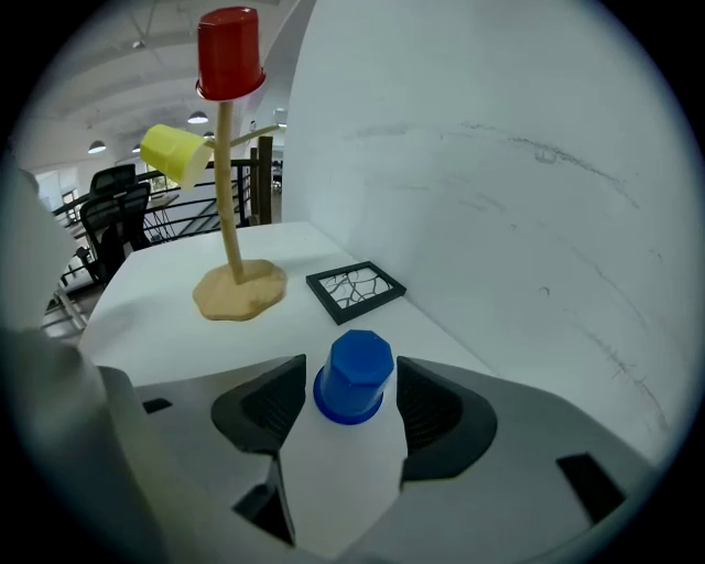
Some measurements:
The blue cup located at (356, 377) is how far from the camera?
10.4 centimeters
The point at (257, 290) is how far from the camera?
24.8 centimeters
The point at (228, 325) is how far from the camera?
19.7 centimeters
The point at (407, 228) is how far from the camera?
27.7 centimeters
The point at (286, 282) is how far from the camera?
29.0 centimeters
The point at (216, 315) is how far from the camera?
19.5 centimeters
